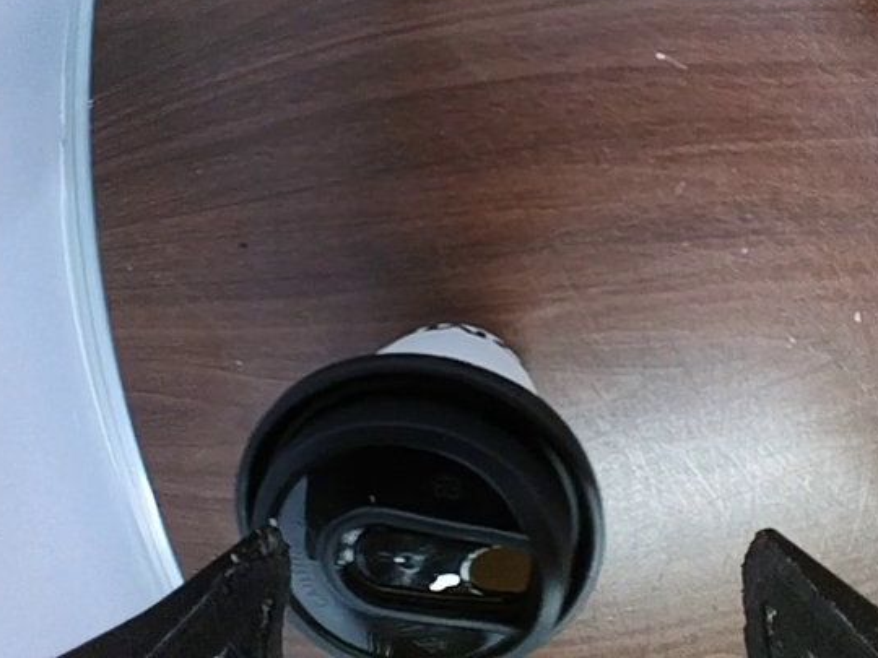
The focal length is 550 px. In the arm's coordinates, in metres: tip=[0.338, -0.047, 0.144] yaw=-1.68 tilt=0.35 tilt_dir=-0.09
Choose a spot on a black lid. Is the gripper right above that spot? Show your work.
Black lid: at (426, 488)
Where the gripper would land: (517, 543)
Offset right in the picture: about -0.018 m
Offset up in the picture: about 0.011 m
Picture right, in the arm's axes = (cos(yaw), sin(yaw)) = (cos(-1.68), sin(-1.68)) = (-0.109, -0.994)
Picture up, in the arm's axes = (-sin(yaw), cos(yaw)) = (0.994, -0.109)
Move = offset right * picture right + offset up * picture up = -0.018 * (-0.109, -0.994) + 0.011 * (0.994, -0.109) = (0.013, 0.017) m
Target = tip + move = (0.338, -0.047) + (0.013, 0.017) = (0.351, -0.030) m
Length of the move = sqrt(0.013^2 + 0.017^2) = 0.021 m
Lined up (within 0.02 m)? 0.021 >= 0.02, so no
